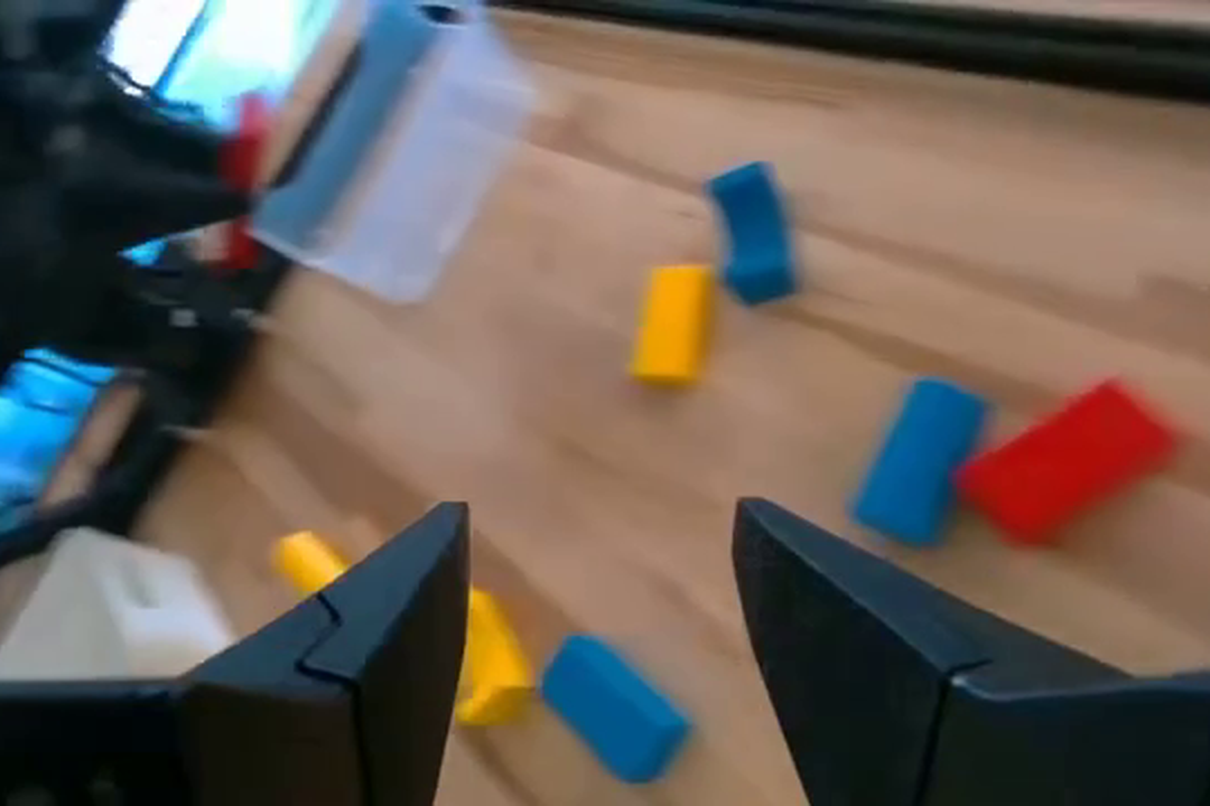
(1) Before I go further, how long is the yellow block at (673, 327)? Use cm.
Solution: 6.5
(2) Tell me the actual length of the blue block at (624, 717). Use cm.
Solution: 6.4
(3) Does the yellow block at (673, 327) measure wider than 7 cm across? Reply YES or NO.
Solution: NO
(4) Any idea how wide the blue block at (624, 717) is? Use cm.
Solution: 3.6
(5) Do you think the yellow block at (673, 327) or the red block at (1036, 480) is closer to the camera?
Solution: red block
